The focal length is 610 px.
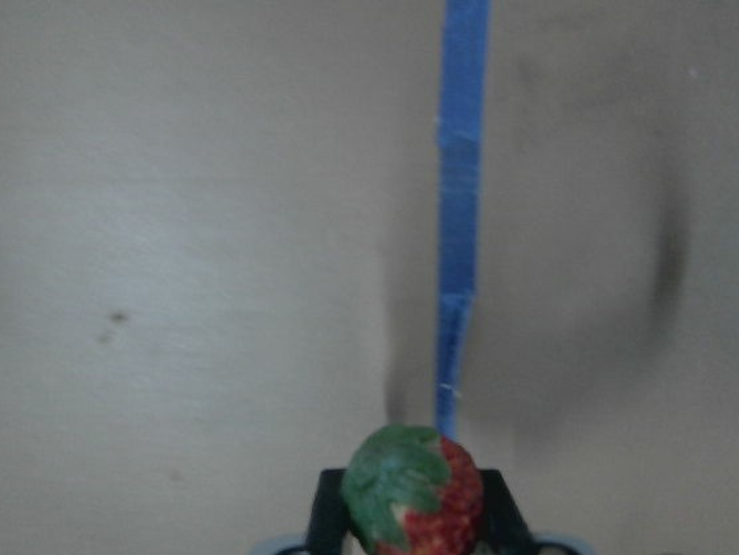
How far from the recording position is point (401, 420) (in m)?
0.17

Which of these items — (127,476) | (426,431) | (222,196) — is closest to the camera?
(426,431)

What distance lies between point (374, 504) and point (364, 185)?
2.96 inches

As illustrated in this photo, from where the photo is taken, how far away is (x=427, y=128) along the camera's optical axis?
14.9cm

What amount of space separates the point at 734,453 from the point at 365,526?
112 mm

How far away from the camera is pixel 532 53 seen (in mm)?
143

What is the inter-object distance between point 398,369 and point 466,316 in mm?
24

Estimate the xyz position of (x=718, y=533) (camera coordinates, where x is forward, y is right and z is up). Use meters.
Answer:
(0.179, 0.102, -0.075)

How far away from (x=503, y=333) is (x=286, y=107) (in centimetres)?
8.1

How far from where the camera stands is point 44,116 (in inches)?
6.00

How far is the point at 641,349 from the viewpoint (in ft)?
0.54

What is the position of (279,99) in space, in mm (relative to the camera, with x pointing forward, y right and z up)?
(148, -22, 43)

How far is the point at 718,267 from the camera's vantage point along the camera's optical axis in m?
0.15

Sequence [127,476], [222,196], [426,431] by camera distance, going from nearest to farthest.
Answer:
[426,431], [222,196], [127,476]

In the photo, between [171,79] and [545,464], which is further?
[545,464]

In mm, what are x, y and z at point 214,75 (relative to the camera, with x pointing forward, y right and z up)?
(148, -37, 48)

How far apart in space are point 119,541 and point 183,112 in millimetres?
134

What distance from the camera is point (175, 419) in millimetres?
177

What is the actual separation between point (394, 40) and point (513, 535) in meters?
0.11

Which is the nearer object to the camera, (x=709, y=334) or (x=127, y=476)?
(x=709, y=334)

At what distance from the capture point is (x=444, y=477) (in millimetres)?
125

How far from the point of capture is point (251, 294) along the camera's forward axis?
0.16m

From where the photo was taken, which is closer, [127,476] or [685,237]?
[685,237]
